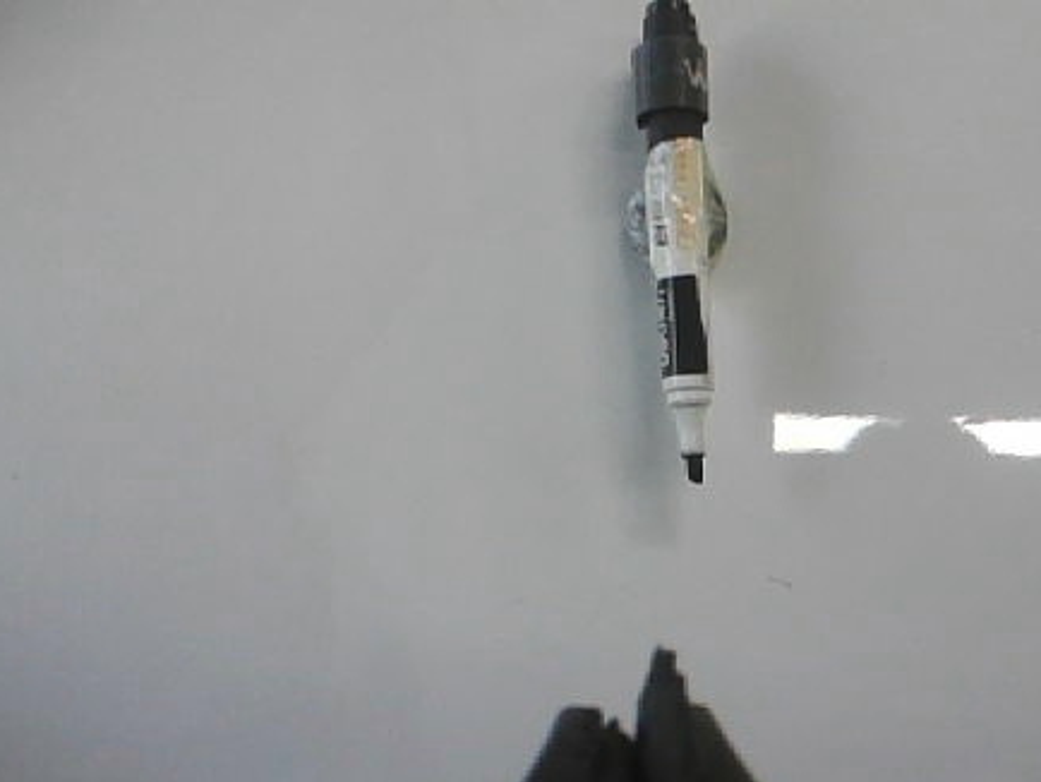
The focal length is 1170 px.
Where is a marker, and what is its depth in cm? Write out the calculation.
Position in the image: (672, 58)
Edge pixels: (648, 243), (708, 241)
Apparent span = sqrt((708 - 648)**2 + (243 - 241)**2) = 60 px
Actual span ~ 1.7 cm
Depth = focal length * actual span / apparent span = 1170 * 1.7 / 60 = 33.1 cm
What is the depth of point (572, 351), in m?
0.355
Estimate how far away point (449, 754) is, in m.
0.355
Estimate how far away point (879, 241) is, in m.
0.352
